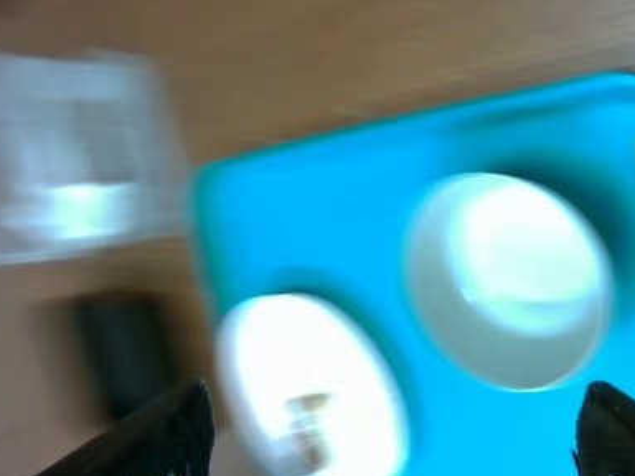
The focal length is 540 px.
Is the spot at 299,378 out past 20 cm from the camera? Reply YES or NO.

YES.

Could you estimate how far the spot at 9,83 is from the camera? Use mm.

The camera is 541 mm from the spot at 9,83.

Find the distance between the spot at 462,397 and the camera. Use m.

Close to 0.361 m.

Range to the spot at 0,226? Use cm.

The spot at 0,226 sits about 68.0 cm away.

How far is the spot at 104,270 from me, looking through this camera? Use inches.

Maybe 27.2 in.

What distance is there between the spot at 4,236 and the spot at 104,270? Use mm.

Close to 117 mm.

